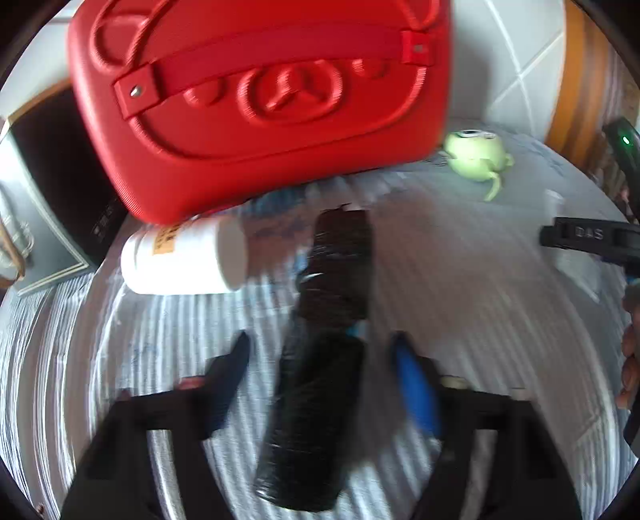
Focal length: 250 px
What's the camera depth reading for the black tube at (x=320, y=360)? 9.2 cm
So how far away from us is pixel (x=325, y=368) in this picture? 9.0 cm
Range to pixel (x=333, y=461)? 7.0 cm
